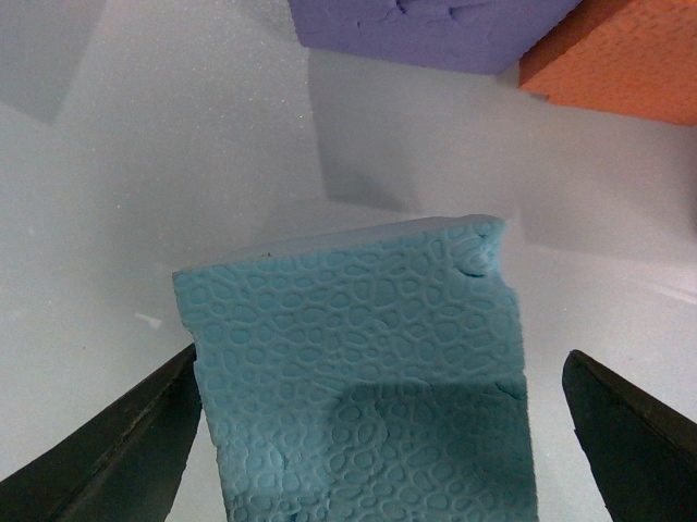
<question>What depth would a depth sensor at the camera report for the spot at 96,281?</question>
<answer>approximately 0.142 meters</answer>
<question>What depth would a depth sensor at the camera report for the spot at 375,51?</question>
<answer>approximately 0.119 meters</answer>
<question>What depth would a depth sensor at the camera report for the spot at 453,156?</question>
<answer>approximately 0.140 meters</answer>
